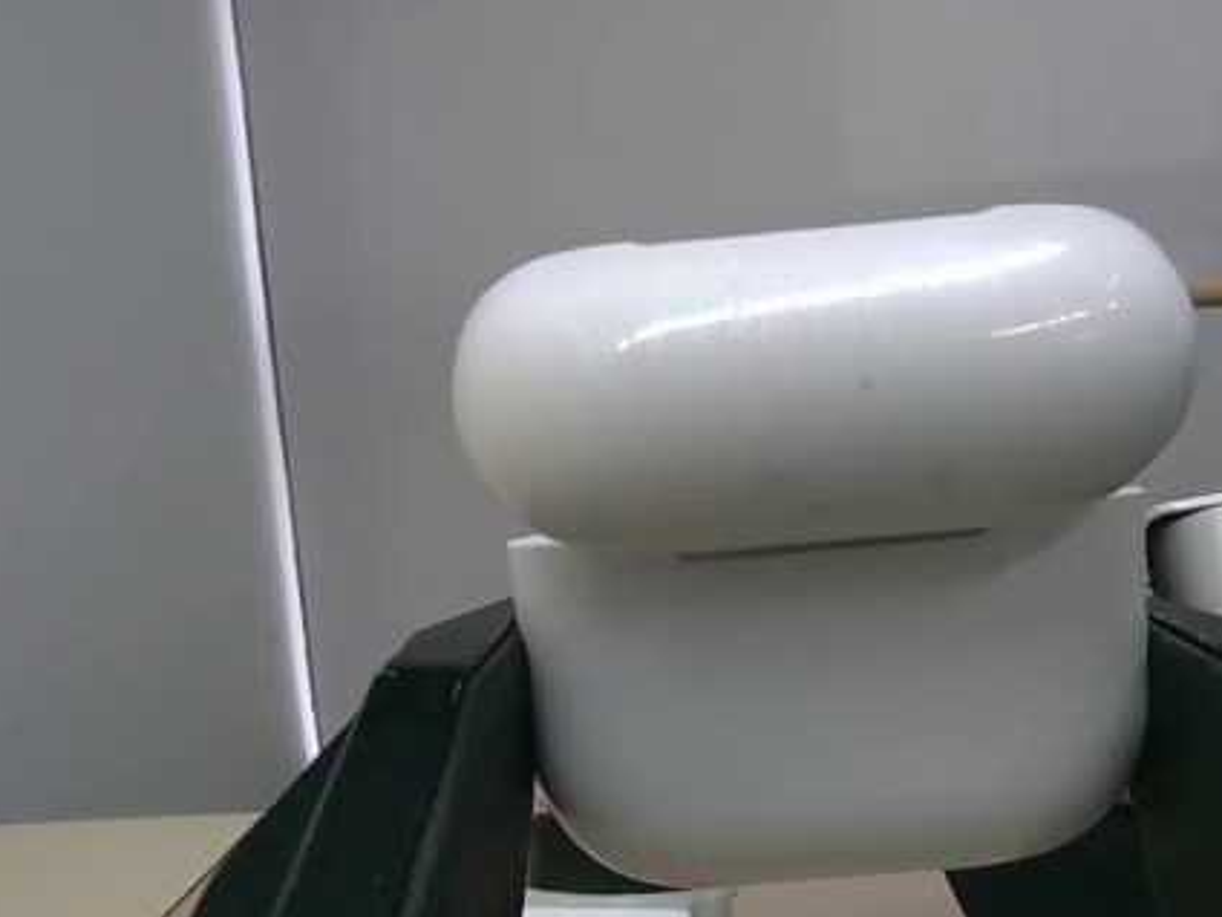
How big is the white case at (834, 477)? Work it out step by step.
Real span ≈ 4.9 cm
Edges: (811, 231), (872, 871)
Apparent span = √((872 − 811)² + (871 − 231)²) = 643 px
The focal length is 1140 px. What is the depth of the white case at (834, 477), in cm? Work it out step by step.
Distance from the camera = focal length × real span / apparent span = 1140 × 4.9 / 643 = 8.7 cm
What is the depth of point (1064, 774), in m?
0.087
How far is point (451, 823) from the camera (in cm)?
6.8
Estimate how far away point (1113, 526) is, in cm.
8.4
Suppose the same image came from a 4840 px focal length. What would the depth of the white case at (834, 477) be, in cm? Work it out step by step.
Distance from the camera = focal length × real span / apparent span = 4840 × 4.9 / 643 = 36.9 cm
